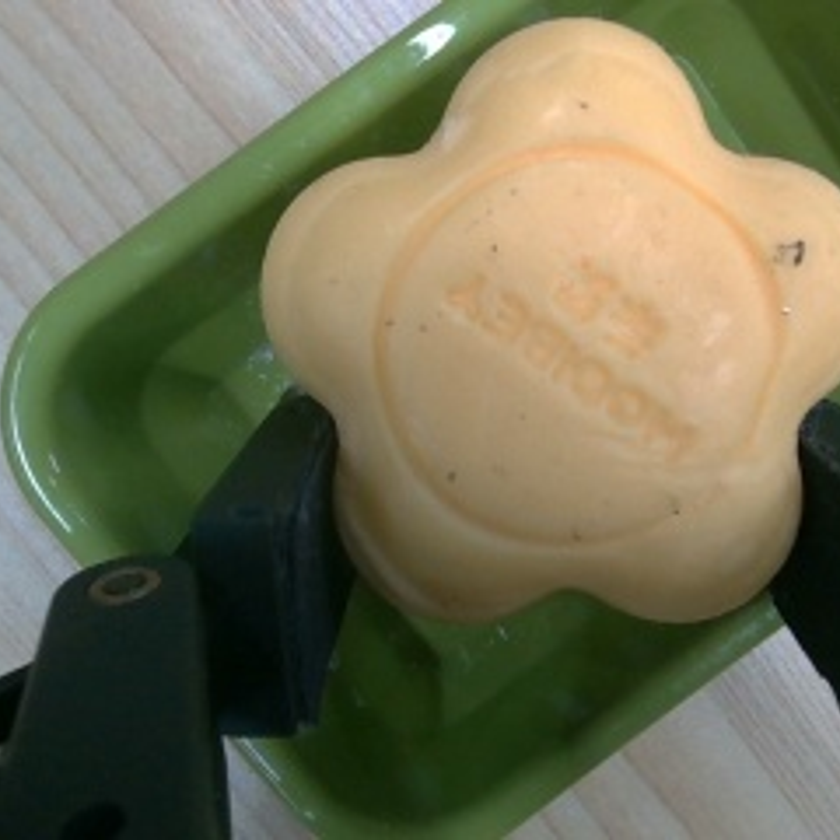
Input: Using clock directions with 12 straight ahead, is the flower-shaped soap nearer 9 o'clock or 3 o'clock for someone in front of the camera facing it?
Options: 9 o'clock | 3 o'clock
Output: 9 o'clock
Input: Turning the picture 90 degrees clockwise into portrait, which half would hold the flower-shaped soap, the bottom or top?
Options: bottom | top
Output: bottom
